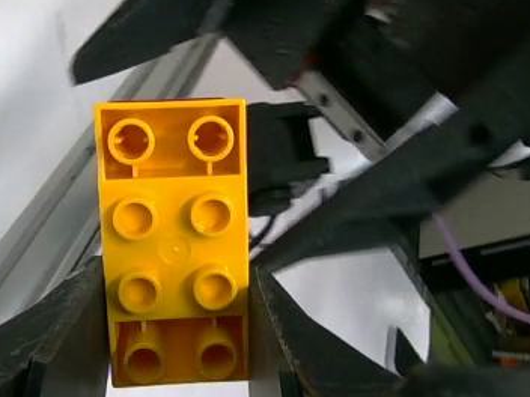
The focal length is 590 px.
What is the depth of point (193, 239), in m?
0.129
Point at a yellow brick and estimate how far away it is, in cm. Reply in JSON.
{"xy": [173, 235], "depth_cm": 12.9}
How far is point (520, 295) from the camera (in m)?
4.679
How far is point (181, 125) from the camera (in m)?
0.127
